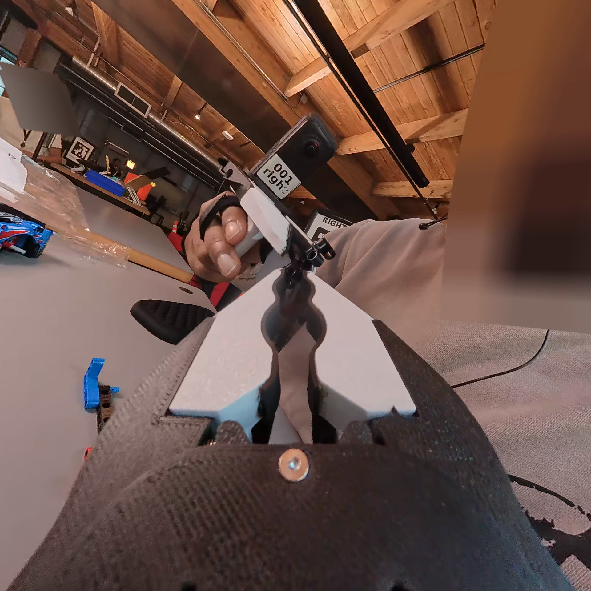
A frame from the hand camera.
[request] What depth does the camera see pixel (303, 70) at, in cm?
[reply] 336.8 cm.
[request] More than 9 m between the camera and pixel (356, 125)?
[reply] No.
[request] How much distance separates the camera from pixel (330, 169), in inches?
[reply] 175.9 in.
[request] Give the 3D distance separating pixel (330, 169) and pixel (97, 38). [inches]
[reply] 207.4 in.
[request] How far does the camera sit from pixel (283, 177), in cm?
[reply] 26.4 cm.
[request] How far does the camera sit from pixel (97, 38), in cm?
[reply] 483.3 cm.
